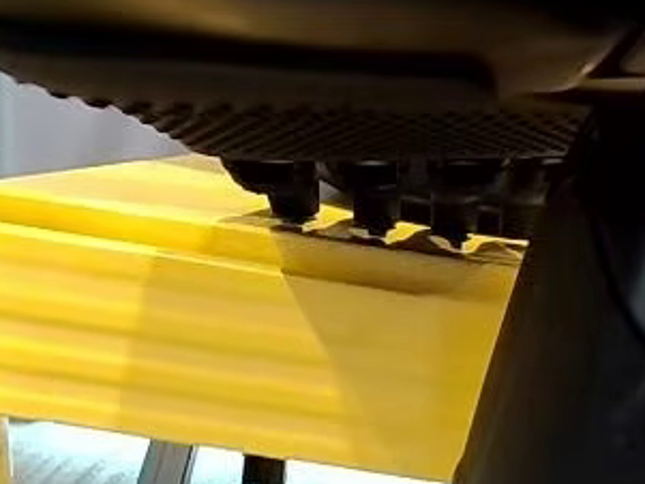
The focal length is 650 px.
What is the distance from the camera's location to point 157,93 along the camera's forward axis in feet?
0.214

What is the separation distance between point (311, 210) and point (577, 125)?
0.084 m

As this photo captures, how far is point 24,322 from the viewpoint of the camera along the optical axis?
0.575 feet

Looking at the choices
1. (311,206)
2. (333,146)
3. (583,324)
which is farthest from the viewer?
(311,206)

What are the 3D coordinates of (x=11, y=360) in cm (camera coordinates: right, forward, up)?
(-7.8, 18.0, -3.1)

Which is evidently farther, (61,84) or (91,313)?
(91,313)

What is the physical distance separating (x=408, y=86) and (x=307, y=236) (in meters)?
0.090

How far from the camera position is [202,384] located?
6.37 inches

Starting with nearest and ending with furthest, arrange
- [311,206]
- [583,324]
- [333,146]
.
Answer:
[583,324] < [333,146] < [311,206]

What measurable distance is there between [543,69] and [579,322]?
0.025 meters

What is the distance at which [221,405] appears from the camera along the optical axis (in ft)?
0.530

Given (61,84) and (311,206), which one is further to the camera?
(311,206)

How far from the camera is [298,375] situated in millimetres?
153

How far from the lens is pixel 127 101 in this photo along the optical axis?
0.221 feet

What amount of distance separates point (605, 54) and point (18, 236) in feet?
0.488

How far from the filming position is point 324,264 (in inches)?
5.75

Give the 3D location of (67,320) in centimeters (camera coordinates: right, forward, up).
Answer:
(-6.1, 17.0, -1.9)

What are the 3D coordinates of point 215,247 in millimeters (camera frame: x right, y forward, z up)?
(-24, 156, -2)

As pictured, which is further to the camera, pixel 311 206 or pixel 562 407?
pixel 311 206

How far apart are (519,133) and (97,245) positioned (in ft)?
0.375

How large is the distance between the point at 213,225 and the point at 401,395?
0.058 m

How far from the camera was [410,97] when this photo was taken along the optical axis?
62 mm

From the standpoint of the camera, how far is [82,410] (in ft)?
0.577
